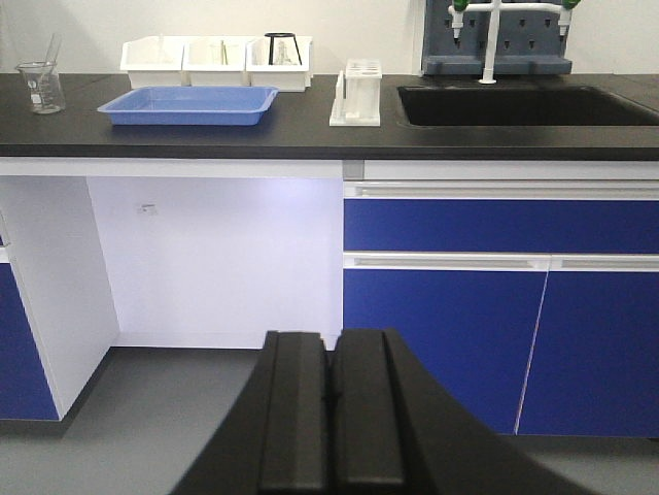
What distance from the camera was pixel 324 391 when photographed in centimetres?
9.4

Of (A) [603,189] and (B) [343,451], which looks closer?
(B) [343,451]

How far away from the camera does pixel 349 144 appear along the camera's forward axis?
880 mm

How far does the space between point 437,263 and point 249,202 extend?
0.568m

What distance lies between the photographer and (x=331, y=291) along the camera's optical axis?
4.763ft

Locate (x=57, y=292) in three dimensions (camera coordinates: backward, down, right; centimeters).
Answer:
(-121.1, 13.9, -63.8)

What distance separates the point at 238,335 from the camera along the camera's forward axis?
153.5 centimetres

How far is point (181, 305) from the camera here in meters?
1.498

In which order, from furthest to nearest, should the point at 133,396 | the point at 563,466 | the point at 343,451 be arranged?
1. the point at 133,396
2. the point at 563,466
3. the point at 343,451

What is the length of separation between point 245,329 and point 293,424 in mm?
1483

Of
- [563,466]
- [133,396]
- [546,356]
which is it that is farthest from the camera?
[133,396]

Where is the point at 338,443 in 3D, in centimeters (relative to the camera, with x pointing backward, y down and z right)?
(-8.2, 3.3, 0.2)

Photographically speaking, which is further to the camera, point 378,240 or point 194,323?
point 194,323

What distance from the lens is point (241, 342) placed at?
1546mm

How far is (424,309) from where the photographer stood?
1028mm

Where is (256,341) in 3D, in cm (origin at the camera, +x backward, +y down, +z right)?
(-153.9, 32.7, -21.5)

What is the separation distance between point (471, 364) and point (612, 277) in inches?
12.71

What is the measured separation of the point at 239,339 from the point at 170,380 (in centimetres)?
22.1

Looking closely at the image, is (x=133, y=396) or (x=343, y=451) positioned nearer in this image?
(x=343, y=451)

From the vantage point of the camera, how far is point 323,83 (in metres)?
1.398

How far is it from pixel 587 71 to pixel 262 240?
1084mm

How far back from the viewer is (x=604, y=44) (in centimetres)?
149.3

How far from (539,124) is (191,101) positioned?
89.2 centimetres
